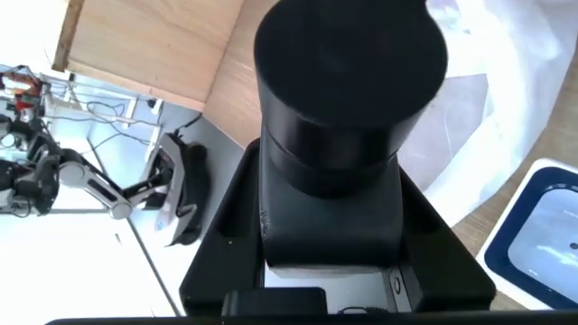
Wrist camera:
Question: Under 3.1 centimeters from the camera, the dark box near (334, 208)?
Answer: nope

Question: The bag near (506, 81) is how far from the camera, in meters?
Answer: 0.223 meters

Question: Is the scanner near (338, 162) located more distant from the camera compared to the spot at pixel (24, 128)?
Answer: nope

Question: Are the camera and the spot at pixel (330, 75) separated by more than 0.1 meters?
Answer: nope

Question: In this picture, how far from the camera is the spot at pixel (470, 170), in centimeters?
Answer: 24.2 centimeters

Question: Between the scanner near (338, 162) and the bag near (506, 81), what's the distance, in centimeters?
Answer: 23.9 centimeters

